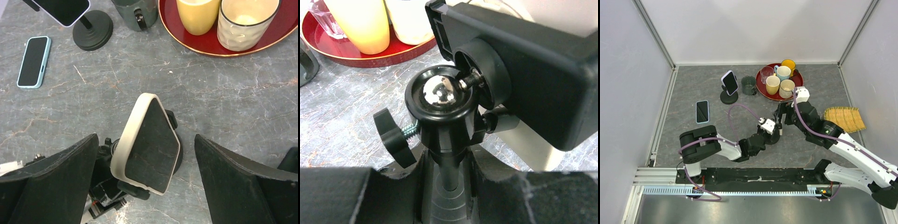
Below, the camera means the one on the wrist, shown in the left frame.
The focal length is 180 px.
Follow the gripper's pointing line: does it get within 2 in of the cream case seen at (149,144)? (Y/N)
Y.
